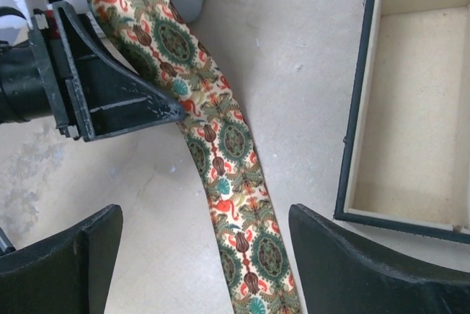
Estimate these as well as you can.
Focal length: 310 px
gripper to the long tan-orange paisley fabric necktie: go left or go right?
left
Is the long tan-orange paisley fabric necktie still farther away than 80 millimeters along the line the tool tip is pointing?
Yes.
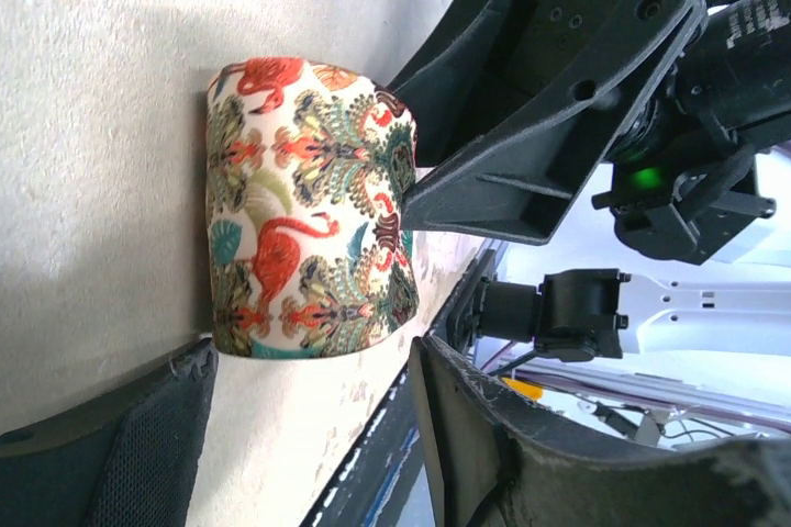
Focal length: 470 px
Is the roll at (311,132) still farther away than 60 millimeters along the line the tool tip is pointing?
No.
